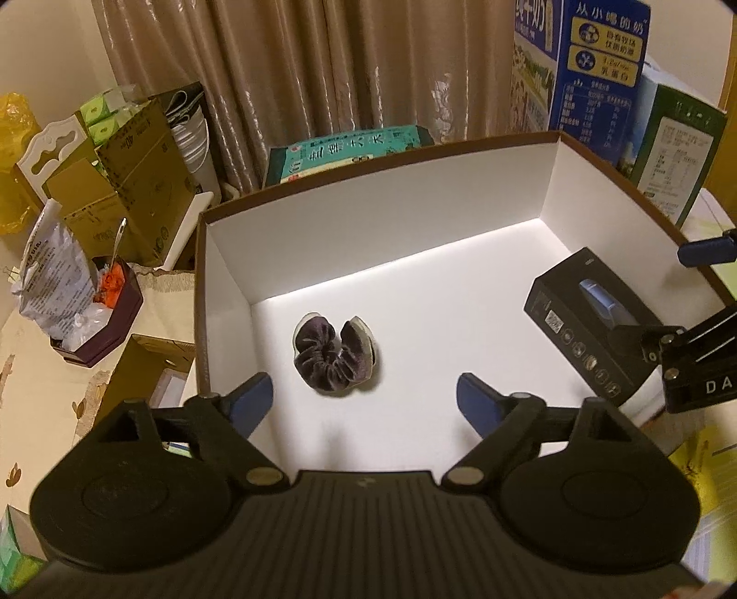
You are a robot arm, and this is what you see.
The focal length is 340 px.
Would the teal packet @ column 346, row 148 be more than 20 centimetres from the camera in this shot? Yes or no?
yes
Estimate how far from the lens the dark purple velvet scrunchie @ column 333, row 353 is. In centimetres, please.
approximately 24 centimetres
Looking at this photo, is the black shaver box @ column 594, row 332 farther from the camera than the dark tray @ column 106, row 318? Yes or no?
no
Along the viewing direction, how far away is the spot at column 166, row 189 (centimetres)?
approximately 89 centimetres
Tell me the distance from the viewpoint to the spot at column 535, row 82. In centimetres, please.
approximately 29 centimetres
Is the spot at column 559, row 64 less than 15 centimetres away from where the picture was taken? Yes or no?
no
